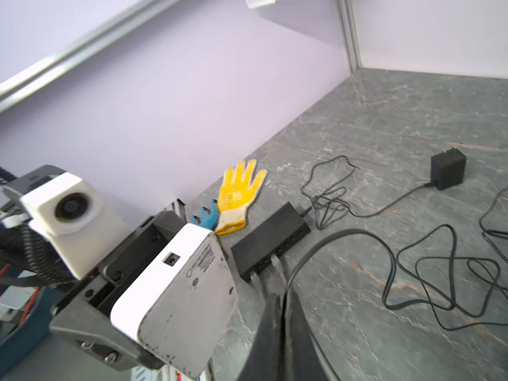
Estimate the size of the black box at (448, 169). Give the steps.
True size ≈ 5.1 cm
Endpoints: (442, 152), (454, 185)
Size in pixels = √((454 − 442)² + (185 − 152)²) = 35 px
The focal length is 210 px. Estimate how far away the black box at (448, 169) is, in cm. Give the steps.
Distance = focal length × true size / size in pixels = 210 × 5.1 / 35 = 30.6 cm
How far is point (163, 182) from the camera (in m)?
0.626
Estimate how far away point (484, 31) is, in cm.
42.1
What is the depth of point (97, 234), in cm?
18.2
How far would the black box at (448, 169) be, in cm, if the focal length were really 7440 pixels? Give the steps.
Distance = focal length × true size / size in pixels = 7440 × 5.1 / 35 = 1084.1 cm
